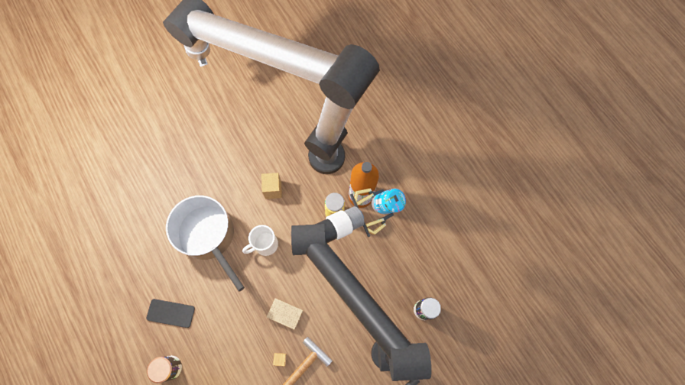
the box at (271, 186) depth (from camera): 1.60 metres.
distance from camera to the pot at (202, 231): 1.63 metres.
est. distance the bottle at (362, 181) to the box at (271, 186): 0.35 metres.
d_depth(point (228, 152), point (175, 12)): 0.40 metres.
the jar at (334, 204)/point (89, 115) closer to camera: The jar at (334, 204).
